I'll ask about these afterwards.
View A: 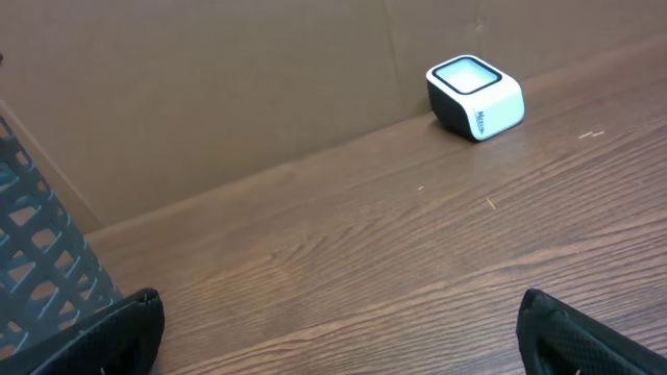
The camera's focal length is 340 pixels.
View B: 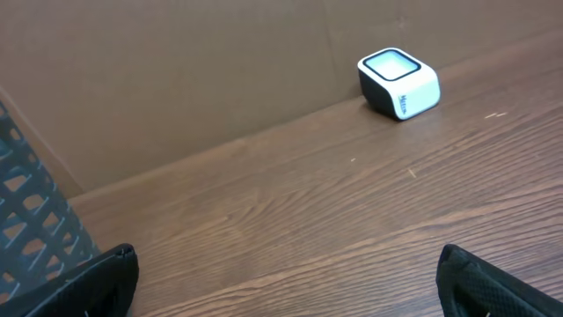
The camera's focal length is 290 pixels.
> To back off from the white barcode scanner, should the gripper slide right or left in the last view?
Left
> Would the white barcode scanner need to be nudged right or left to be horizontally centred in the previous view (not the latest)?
Left
